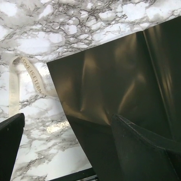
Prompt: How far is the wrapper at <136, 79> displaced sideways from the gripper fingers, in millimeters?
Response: 163 millimeters to the right

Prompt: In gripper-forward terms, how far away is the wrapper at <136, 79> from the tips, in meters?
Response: approx. 0.200 meters

